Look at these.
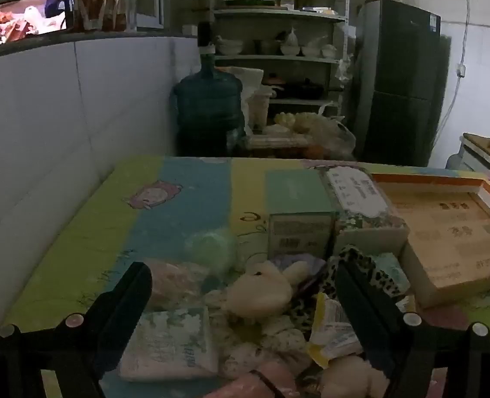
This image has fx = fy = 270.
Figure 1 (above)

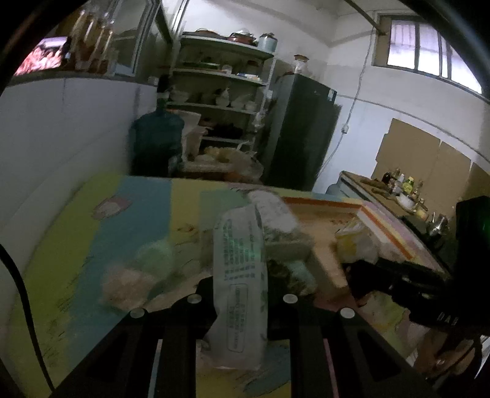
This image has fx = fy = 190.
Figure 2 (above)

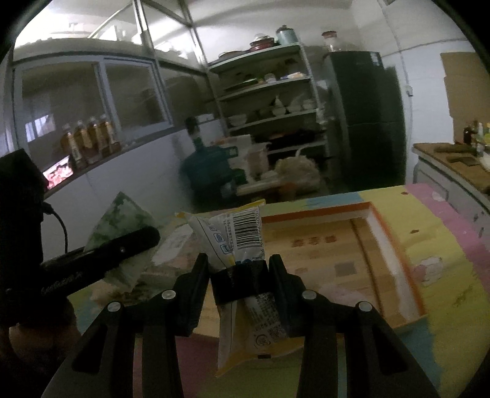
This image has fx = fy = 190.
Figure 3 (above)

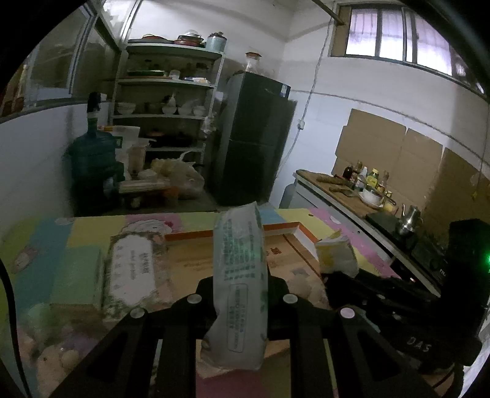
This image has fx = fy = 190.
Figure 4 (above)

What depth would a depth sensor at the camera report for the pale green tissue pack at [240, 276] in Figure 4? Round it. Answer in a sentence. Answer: The depth is 7 centimeters.
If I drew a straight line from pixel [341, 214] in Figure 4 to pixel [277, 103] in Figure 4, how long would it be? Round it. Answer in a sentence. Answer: That's roughly 135 centimeters.
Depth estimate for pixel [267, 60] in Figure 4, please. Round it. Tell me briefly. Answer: About 182 centimeters.
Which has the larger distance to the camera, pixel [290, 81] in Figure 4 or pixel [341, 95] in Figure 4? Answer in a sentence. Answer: Pixel [290, 81] in Figure 4, it's more distant.
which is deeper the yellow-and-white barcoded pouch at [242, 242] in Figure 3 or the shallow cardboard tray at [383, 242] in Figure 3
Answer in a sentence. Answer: I think the shallow cardboard tray.
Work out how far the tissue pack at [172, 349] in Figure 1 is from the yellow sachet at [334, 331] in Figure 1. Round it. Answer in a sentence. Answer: I get 12 centimeters.
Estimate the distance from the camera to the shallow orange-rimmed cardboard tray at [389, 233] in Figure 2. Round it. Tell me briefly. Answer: 37 centimeters.
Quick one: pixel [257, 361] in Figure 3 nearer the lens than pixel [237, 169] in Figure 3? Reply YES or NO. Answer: YES
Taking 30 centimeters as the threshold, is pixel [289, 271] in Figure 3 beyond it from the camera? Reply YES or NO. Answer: NO
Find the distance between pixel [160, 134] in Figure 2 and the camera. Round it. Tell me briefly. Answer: About 79 centimeters from the camera.
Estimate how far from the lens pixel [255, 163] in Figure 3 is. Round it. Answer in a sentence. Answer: I'd estimate 141 centimeters.
